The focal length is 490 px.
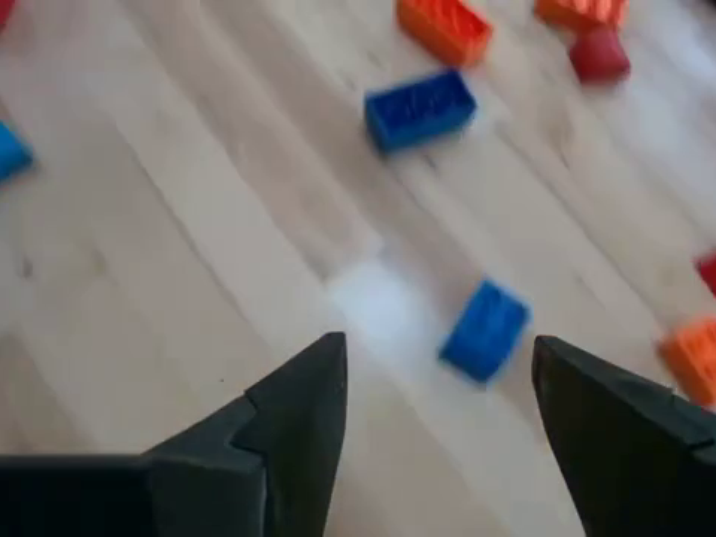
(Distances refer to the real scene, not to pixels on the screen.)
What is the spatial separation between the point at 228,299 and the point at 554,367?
211 mm

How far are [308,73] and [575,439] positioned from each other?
0.296 metres

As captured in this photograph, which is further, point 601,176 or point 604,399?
point 601,176

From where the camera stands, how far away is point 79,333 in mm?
260

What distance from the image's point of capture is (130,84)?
31.0 cm

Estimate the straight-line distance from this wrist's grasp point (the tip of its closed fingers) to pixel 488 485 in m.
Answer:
0.175

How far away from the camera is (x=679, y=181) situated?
31.6 cm

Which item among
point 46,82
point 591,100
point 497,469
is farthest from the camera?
point 591,100

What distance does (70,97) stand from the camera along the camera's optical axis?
0.997 ft

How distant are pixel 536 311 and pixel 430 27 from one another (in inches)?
7.89

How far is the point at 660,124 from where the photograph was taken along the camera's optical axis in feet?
1.084

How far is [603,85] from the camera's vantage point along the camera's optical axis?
33.7cm

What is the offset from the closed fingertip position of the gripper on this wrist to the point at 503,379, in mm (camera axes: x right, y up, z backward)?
(62, -43, -157)

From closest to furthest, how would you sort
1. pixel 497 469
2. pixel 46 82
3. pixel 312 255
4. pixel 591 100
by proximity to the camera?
pixel 497 469 → pixel 312 255 → pixel 46 82 → pixel 591 100

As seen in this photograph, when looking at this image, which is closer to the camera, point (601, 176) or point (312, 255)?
point (312, 255)

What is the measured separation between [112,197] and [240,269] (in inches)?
3.32

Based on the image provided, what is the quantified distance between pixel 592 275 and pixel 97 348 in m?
0.283

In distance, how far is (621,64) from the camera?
0.320 metres

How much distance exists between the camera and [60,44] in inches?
12.43

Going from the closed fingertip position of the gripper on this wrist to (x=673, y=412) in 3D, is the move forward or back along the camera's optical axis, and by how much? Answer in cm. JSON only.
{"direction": "back", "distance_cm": 4.4}

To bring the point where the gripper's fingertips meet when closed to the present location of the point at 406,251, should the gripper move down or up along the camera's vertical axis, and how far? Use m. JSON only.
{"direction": "up", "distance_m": 0.029}

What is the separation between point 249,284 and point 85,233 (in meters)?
0.094

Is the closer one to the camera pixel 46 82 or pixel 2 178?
pixel 2 178

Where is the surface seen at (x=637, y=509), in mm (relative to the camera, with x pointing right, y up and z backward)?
(39, -34, -64)

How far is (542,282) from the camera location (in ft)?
0.935

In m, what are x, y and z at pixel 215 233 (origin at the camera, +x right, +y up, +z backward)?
(-0.080, 0.020, -0.282)

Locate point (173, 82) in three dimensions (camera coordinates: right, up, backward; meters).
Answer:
(-0.115, 0.116, -0.312)
